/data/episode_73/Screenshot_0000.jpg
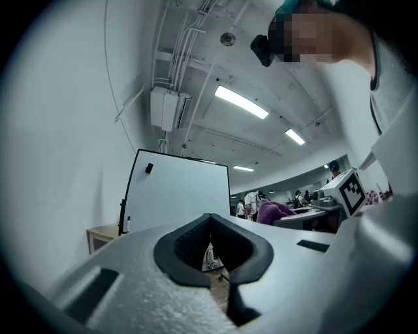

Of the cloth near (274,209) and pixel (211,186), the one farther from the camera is pixel (211,186).
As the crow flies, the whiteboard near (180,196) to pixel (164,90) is 1.83 m.
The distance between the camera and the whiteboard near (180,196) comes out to 0.98 m.
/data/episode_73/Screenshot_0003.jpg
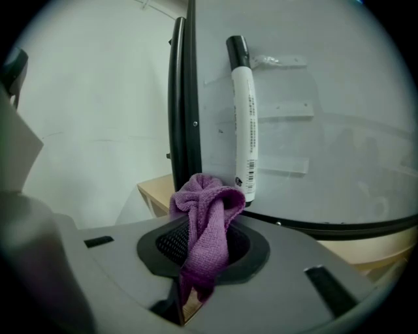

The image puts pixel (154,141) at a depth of 0.47 m.
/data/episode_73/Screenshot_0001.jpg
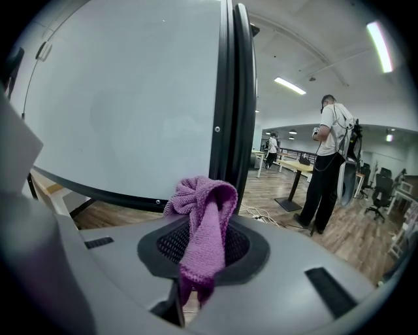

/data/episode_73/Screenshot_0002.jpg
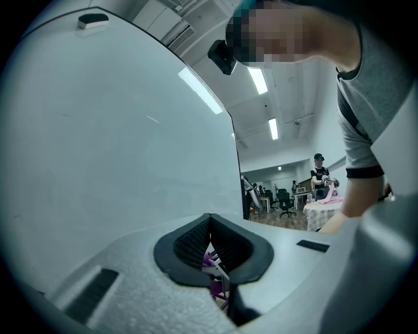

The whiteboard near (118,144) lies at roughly 0.15 m from the camera.
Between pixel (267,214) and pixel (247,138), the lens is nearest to pixel (267,214).
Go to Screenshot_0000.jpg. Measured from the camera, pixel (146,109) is 1.94 m away.
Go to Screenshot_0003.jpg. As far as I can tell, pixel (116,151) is 0.33 m from the camera.
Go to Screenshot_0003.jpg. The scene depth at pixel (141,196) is 0.43 m.
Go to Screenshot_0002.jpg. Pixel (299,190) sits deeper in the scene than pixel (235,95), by 1.02 m.
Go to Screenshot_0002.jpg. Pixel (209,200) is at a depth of 0.33 m.
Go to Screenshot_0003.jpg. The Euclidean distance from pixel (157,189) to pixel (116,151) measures 0.24 m.
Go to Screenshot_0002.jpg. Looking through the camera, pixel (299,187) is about 3.35 m away.
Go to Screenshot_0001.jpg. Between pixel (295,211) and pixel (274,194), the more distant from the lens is pixel (274,194).
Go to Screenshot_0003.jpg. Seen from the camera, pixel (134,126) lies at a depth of 0.38 m.
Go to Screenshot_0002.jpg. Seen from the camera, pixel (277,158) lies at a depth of 3.90 m.
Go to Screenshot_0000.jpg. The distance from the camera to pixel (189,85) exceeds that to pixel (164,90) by 0.33 m.
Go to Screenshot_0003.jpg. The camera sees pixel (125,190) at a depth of 0.37 m.
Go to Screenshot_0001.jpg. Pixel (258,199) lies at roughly 1.54 m from the camera.
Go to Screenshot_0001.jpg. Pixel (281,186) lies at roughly 1.99 m from the camera.
